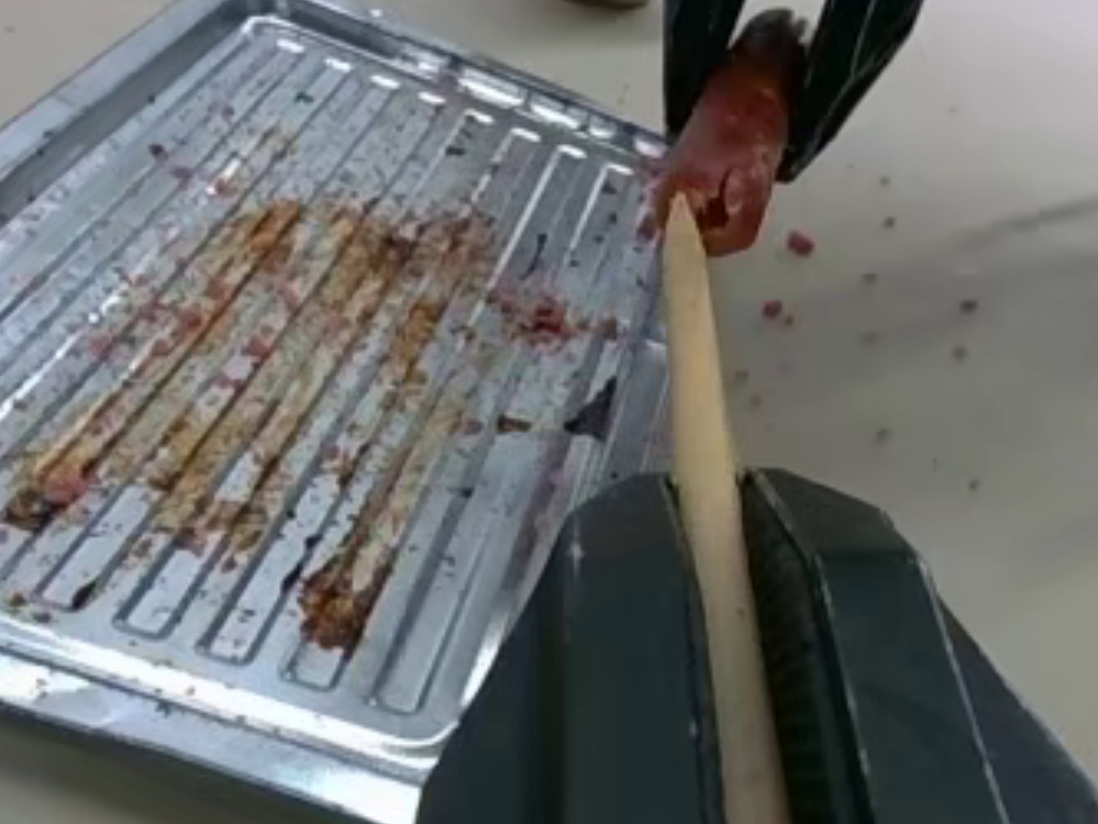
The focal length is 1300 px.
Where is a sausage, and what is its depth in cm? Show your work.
Position in the image: (730, 149)
Opposite edges: (694, 114), (785, 145)
Apparent size = √((785 - 694)² + (145 - 114)²) = 96 px
Physical size ≈ 1.7 cm
Depth = focal length × physical size / apparent size = 1300 × 1.7 / 96 = 23.0 cm
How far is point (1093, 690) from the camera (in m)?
0.230
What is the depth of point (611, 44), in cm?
41.3
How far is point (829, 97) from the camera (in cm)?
22.7
